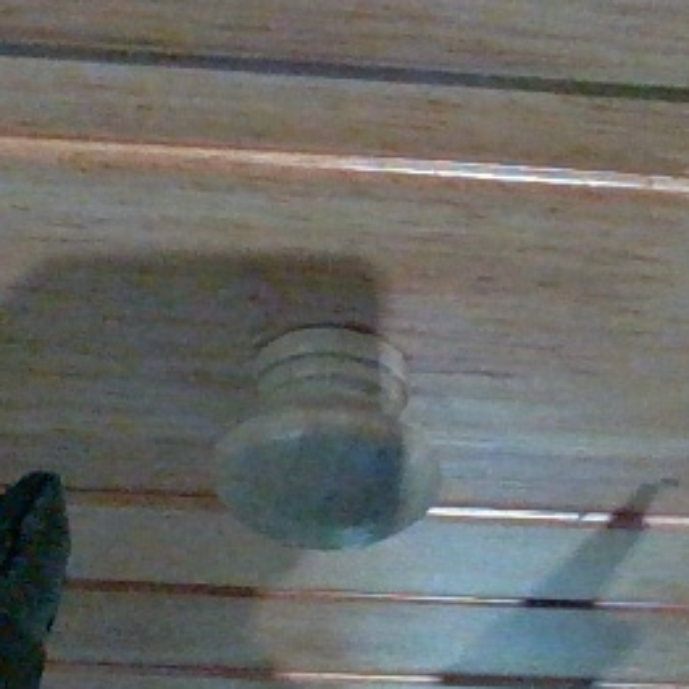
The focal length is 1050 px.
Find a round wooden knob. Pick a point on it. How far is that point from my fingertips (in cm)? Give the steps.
Where the fingertips would meet: pixel (477, 523), depth ≈ 10.2 cm
Round wooden knob: pixel (322, 443), depth ≈ 9.8 cm
Ahead = object depth − fingertip depth = 9.8 − 10.2 = -0.4 cm
Right of the fingertips ≈ -1.5 cm
Down from the fingertips ≈ -0.8 cm
Straight-line distance = √(ahead² + right² + down²) = √((-0.4)² + (-1.5)² + (-0.8)²) = 1.7 cm
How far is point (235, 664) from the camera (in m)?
0.185
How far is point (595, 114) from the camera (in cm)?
8.6
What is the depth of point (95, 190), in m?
0.091
